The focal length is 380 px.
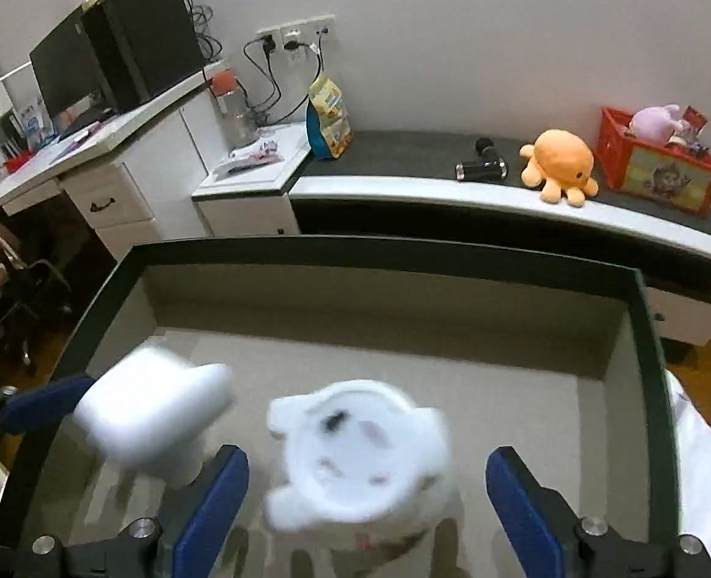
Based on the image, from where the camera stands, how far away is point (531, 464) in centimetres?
13.8

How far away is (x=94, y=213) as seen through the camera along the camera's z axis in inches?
34.58

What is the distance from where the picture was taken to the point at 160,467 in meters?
0.122

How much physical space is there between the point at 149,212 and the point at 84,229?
1575 mm

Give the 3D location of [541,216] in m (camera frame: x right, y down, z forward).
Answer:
(0.395, -0.170, 0.740)

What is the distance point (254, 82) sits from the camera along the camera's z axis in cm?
105.4

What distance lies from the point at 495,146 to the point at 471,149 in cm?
7.4

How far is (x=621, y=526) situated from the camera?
0.093m

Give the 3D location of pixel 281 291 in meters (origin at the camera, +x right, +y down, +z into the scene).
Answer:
(-0.039, 0.001, 0.200)

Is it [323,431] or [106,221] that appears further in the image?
[106,221]

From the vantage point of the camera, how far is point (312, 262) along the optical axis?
0.606 feet

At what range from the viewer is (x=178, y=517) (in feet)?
0.226

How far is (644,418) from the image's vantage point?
10.5 cm

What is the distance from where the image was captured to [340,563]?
122 millimetres

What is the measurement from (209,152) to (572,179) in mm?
967

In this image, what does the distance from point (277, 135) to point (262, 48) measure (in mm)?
298

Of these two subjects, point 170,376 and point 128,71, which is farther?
point 128,71

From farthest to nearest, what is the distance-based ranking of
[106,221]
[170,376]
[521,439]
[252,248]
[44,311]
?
[44,311] > [106,221] > [252,248] > [521,439] > [170,376]

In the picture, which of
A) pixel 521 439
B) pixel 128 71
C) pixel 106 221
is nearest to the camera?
pixel 521 439

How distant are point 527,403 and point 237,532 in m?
0.147

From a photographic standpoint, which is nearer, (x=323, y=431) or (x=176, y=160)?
(x=323, y=431)

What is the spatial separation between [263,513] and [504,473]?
10.9 centimetres

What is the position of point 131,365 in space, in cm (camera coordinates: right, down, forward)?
(-8.8, 2.6, 12.8)
